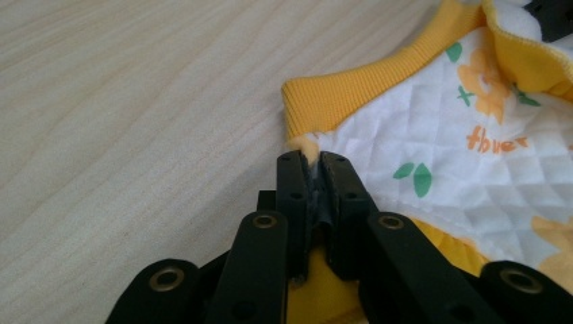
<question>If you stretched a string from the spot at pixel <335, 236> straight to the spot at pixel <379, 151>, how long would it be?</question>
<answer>approx. 3.9cm</answer>
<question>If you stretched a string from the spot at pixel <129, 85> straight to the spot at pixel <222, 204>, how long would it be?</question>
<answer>approx. 6.4cm</answer>
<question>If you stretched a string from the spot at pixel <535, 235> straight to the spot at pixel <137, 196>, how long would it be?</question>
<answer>approx. 13.3cm</answer>
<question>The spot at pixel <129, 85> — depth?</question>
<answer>approx. 12.2cm</answer>
